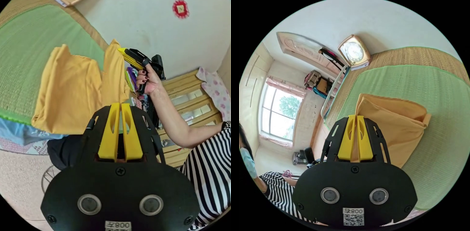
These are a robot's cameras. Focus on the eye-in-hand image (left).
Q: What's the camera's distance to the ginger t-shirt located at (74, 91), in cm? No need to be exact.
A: about 23 cm
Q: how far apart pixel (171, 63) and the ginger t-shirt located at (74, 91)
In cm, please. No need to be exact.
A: about 134 cm
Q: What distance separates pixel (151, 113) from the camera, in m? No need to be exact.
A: about 0.99 m
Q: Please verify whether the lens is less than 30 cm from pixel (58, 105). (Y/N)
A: Y
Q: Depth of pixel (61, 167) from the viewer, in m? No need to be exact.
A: about 0.24 m
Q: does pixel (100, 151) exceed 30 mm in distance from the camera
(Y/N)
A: Y
